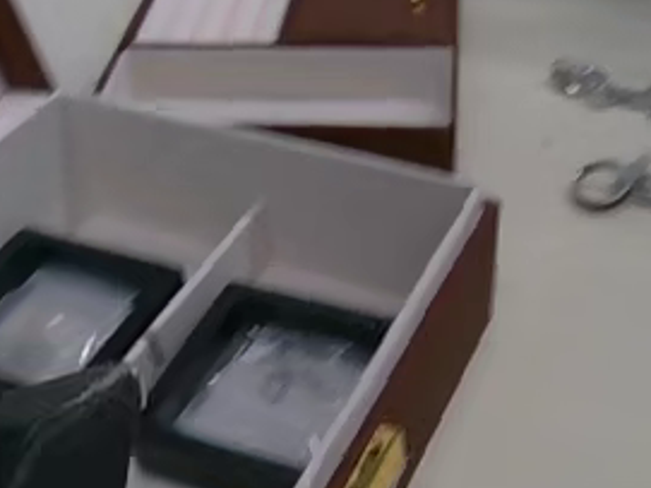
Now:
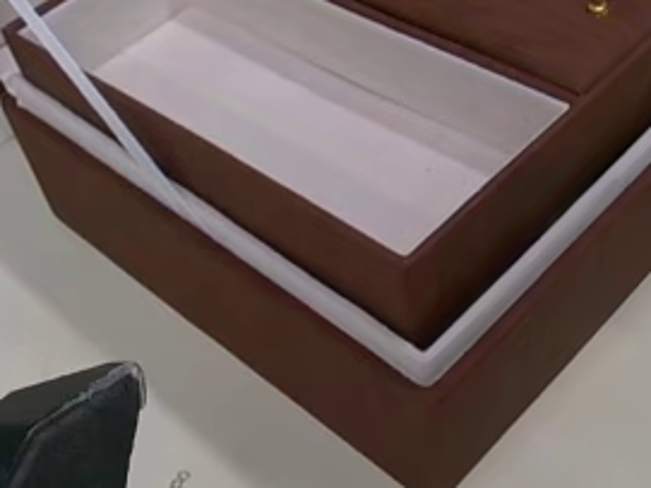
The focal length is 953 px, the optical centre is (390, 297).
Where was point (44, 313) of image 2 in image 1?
out of view
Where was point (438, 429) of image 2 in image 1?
out of view
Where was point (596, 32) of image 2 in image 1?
moved
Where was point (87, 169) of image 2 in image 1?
out of view
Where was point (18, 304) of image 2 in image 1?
out of view
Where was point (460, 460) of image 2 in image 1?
out of view
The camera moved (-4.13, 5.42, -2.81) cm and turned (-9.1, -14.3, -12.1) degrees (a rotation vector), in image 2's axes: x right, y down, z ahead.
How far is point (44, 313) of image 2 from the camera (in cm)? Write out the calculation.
Same point in image 1: out of view, so can't triangulate
Depth ≈ 29.9 cm
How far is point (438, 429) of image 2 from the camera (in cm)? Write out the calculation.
Same point in image 1: out of view, so can't triangulate
Depth ≈ 21.2 cm
